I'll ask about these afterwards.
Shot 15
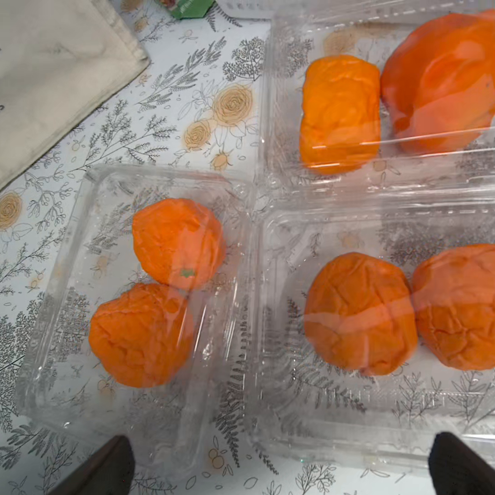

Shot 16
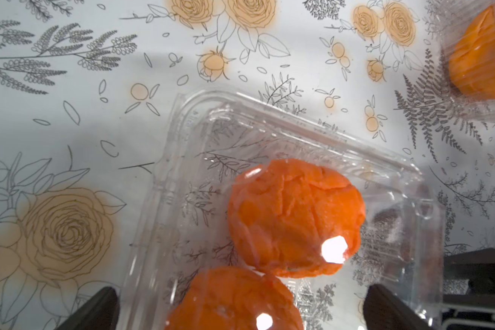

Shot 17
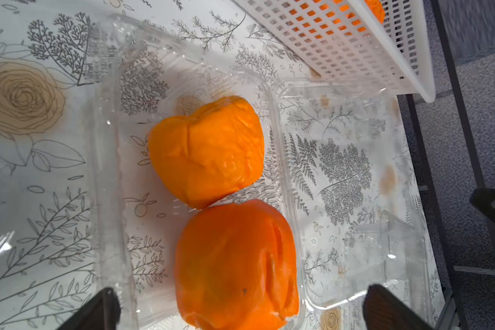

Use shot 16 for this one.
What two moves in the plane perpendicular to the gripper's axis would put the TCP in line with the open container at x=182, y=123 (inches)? left by 1.3; up by 1.4
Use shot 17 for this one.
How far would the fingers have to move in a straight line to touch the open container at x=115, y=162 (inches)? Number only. 4.5
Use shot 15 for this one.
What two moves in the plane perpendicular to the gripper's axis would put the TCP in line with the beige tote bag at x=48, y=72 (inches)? left by 8.2; up by 4.5
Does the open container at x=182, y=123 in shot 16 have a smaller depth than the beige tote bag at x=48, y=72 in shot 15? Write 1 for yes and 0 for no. 1
